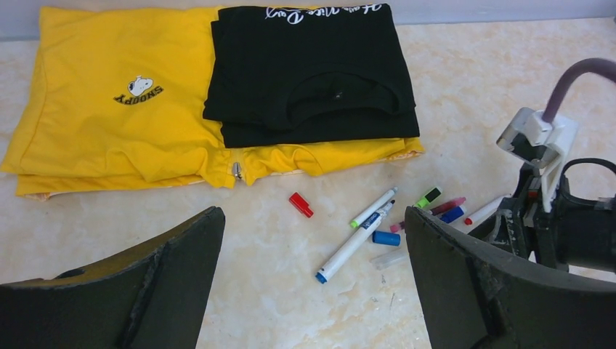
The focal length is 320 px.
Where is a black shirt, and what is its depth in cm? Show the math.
Location: (312, 65)
Opposite edges: (211, 78), (406, 67)
Apparent size = sqrt((406 - 211)**2 + (78 - 67)**2) = 195 px
True size ~ 26.2 cm
Distance = focal length * true size / apparent size = 320 * 26.2 / 195 = 43.0 cm
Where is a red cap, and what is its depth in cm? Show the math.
Location: (300, 204)
Opposite edges: (291, 195), (312, 215)
Apparent size = sqrt((312 - 291)**2 + (215 - 195)**2) = 29 px
True size ~ 3.5 cm
Distance = focal length * true size / apparent size = 320 * 3.5 / 29 = 38.6 cm
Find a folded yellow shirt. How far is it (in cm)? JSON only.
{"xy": [94, 123], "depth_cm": 37.4}
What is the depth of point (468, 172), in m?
0.440
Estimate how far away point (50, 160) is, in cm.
32.8
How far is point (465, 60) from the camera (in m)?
0.520
